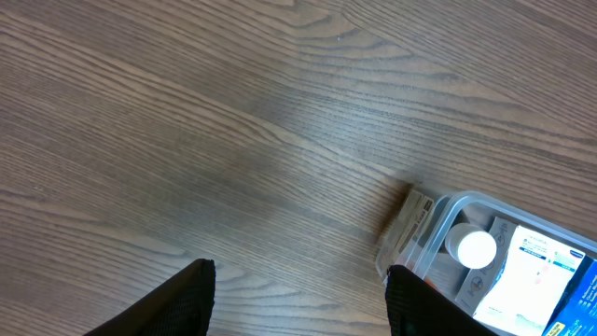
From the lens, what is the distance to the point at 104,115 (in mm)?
300

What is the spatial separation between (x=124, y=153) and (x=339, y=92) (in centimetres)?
22.7

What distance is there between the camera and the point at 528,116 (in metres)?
0.328

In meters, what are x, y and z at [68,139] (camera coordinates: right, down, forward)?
(-0.232, -0.030, 0.301)

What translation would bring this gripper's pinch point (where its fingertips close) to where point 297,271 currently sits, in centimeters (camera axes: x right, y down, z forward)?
(-0.2, 8.0, 24.2)

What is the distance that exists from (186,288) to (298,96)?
25.8cm

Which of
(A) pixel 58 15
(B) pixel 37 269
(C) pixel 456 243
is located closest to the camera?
(C) pixel 456 243

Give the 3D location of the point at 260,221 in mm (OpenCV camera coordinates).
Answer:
(-42, 57, 326)

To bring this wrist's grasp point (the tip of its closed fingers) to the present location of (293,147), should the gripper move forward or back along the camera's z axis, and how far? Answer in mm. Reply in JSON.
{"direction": "forward", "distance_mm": 221}

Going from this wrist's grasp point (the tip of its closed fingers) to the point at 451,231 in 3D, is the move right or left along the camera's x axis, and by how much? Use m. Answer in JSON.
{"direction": "right", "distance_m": 0.119}

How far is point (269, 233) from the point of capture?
1.077ft

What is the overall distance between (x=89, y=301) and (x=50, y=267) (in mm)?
54

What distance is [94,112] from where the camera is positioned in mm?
299

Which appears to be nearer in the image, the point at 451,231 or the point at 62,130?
the point at 451,231

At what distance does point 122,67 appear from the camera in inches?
11.59

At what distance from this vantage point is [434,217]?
0.252m

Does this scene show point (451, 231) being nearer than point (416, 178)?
Yes

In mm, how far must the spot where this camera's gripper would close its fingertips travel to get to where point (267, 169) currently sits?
228

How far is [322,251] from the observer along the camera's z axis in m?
0.335

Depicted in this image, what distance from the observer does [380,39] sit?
30.6 centimetres

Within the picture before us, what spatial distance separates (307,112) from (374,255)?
0.574 feet

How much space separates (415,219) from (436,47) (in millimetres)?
178

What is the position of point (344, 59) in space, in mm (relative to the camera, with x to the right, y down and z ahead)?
(46, -111, 306)

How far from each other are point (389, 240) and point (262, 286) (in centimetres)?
14.8

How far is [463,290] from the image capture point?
338mm

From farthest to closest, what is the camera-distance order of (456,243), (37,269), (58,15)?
(37,269) > (58,15) > (456,243)
